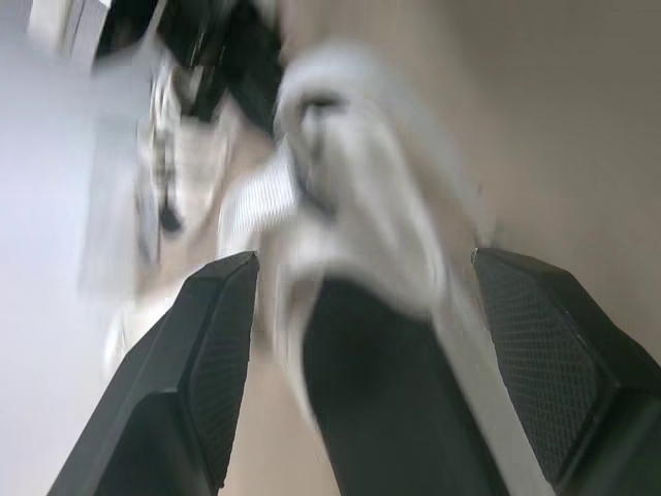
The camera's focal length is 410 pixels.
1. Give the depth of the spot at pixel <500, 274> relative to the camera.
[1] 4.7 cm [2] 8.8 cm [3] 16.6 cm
2
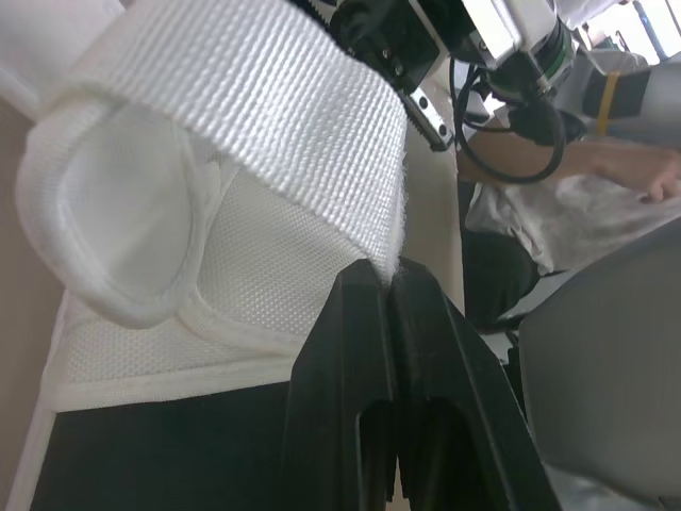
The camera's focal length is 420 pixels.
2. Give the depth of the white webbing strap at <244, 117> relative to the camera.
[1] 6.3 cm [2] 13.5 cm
1
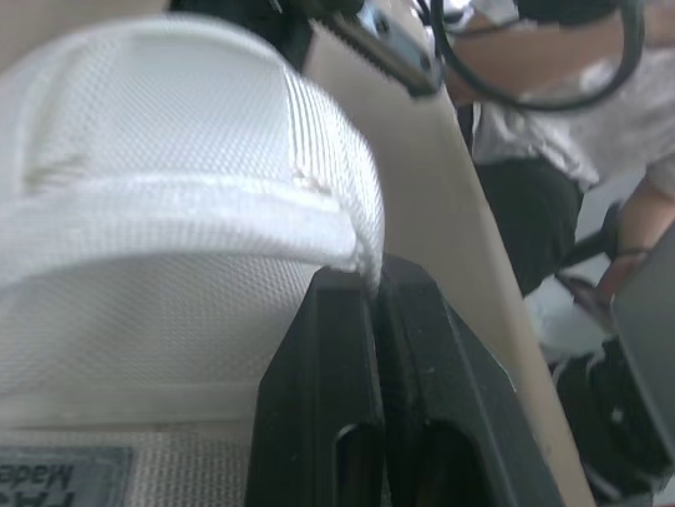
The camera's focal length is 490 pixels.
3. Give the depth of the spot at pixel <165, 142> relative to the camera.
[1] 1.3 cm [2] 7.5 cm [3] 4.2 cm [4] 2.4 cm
2
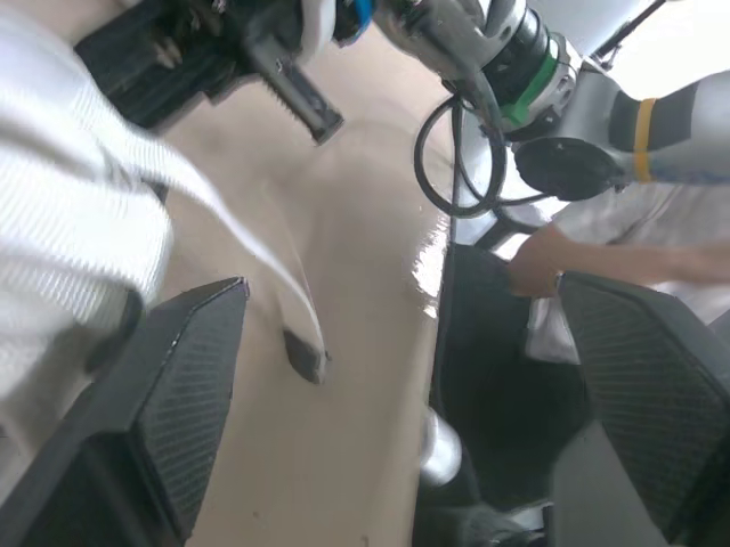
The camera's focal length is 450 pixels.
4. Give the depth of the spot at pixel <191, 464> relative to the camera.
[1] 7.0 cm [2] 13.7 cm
1
